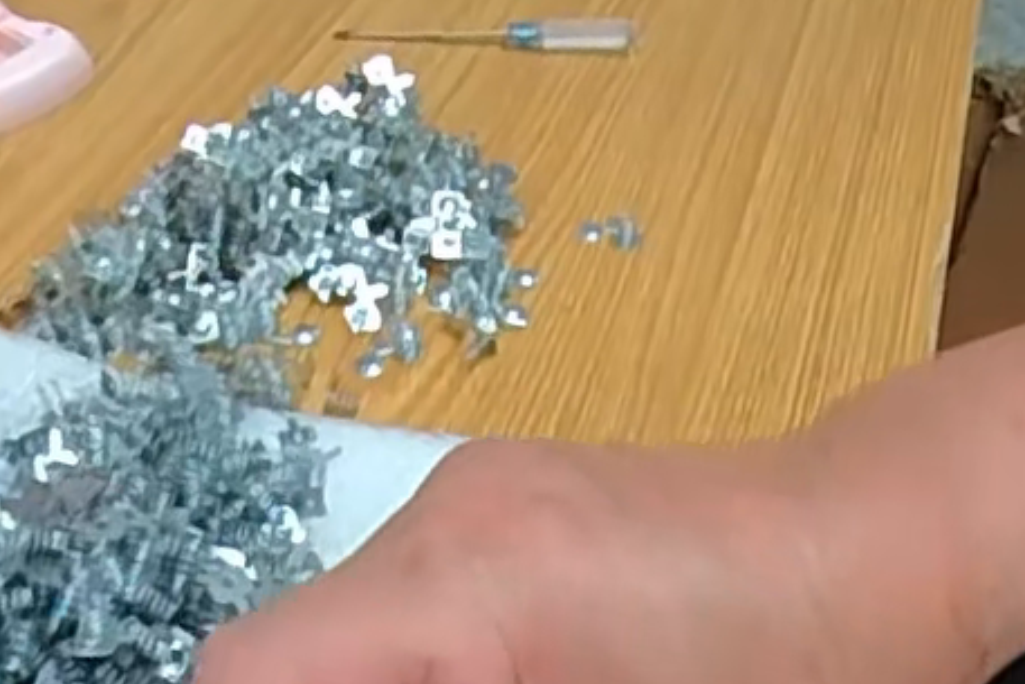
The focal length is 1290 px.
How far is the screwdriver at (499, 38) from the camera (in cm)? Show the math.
Opposite edges: (336, 36), (634, 36)
True size across the view ≈ 11.8 cm
Apparent size = 634 − 336 = 298 px
Depth = focal length × true size ÷ apparent size = 1290 × 11.8 ÷ 298 = 51.1 cm
